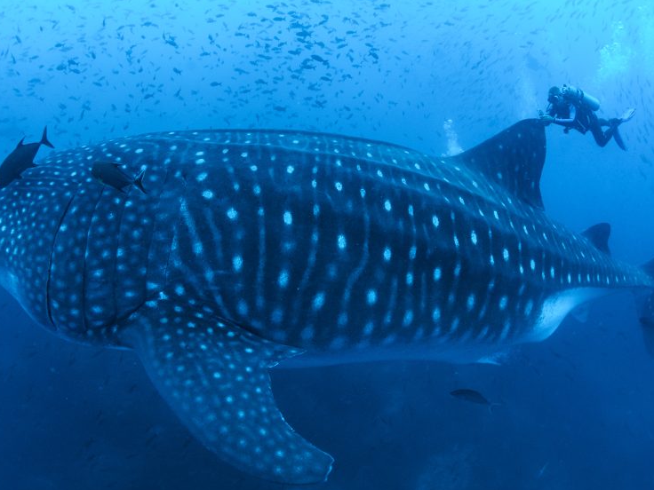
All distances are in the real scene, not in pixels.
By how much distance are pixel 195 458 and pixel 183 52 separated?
215 ft

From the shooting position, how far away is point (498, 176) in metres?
5.41

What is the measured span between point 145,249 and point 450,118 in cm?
6406

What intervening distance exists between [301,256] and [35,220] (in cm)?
208

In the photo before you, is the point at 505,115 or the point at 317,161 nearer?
the point at 317,161

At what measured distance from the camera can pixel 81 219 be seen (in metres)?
3.50

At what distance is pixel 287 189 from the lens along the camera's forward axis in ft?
11.8

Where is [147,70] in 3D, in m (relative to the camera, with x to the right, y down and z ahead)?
(-21.66, -21.06, 55.71)

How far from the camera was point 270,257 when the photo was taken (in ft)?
11.4

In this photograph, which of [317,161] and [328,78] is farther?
[328,78]

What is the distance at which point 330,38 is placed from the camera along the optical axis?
64.9 metres

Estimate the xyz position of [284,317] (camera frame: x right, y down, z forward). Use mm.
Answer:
(-322, 552, 3594)

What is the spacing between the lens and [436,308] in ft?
13.9

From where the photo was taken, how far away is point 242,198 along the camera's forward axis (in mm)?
3509

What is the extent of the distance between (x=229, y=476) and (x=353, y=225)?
6637mm

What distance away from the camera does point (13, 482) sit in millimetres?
9169

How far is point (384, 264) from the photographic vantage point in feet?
12.6

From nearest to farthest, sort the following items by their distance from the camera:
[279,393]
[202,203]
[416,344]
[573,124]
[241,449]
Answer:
[241,449] → [202,203] → [416,344] → [279,393] → [573,124]

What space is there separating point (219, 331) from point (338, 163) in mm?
1656

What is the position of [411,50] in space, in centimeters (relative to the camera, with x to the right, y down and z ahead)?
(1387, -3185, 7498)

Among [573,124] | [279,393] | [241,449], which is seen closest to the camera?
[241,449]

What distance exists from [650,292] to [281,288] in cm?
614

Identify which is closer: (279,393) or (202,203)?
(202,203)
